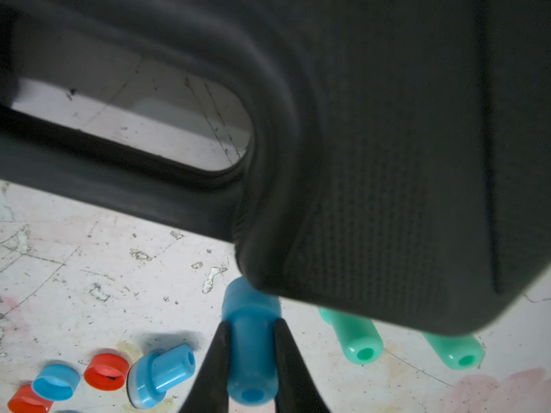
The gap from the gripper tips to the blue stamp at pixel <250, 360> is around 1.8 cm.
